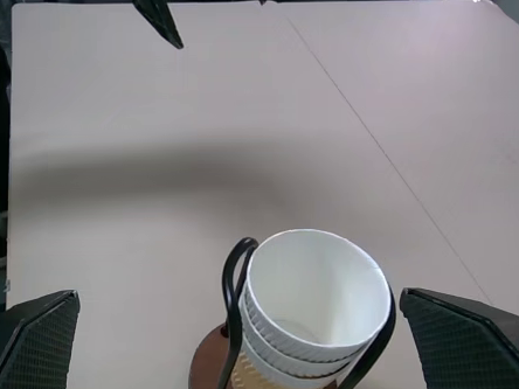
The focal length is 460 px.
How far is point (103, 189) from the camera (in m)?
0.431
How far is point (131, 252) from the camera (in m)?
0.391
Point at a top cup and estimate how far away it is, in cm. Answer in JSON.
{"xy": [316, 294], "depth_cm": 26.5}
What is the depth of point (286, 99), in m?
0.539
